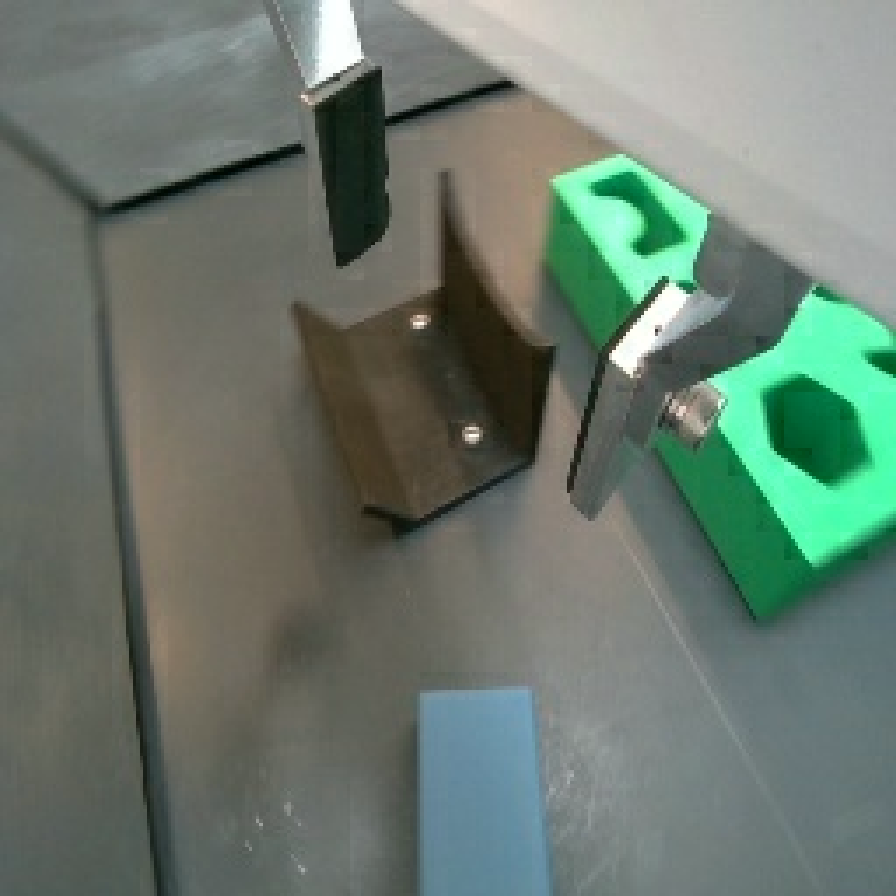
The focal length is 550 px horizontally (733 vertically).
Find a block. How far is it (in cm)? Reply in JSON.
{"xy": [481, 768], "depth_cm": 21.7}
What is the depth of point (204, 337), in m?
0.365
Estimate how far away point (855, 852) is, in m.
0.230
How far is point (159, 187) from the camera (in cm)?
42.8
